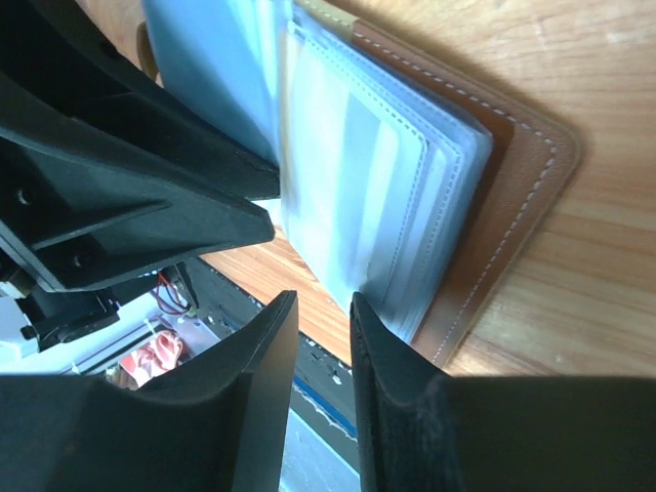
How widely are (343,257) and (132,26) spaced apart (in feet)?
0.591

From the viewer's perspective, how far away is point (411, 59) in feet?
0.314

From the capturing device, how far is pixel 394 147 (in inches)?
3.94

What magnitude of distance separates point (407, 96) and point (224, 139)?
94 mm

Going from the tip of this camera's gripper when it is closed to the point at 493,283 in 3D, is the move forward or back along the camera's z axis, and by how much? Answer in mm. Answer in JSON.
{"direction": "back", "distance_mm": 38}

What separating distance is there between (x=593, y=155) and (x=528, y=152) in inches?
0.47

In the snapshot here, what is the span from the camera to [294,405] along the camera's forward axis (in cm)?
34.7

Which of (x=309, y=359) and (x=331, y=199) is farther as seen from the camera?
(x=309, y=359)

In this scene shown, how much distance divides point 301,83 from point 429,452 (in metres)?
0.103

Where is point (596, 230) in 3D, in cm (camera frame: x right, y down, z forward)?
(5.3, -0.3, 8.5)

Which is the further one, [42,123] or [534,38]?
[42,123]

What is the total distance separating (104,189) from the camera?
5.76 inches

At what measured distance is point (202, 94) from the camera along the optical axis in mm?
170

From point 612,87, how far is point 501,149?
0.075ft

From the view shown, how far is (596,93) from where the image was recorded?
0.240 ft

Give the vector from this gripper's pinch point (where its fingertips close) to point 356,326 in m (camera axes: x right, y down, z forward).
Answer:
(0.010, 0.002, -0.034)

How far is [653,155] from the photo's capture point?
71 mm

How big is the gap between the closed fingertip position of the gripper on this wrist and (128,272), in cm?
7.3

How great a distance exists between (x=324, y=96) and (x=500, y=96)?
46 millimetres

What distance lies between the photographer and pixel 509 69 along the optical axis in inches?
3.26

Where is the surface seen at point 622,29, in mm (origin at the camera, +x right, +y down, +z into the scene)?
(45, -33, 66)

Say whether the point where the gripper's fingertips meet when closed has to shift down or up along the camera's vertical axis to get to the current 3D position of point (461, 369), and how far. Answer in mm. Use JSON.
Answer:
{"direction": "down", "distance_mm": 23}

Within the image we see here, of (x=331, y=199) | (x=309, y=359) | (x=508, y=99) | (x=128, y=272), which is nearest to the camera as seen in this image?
(x=508, y=99)

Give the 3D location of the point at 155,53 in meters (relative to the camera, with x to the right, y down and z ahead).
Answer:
(-0.069, -0.077, 0.177)

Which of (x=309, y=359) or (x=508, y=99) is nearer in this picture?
(x=508, y=99)

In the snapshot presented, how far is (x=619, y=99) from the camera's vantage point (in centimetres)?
7.1

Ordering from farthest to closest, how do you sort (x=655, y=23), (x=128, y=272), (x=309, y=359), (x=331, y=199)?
1. (x=309, y=359)
2. (x=128, y=272)
3. (x=331, y=199)
4. (x=655, y=23)
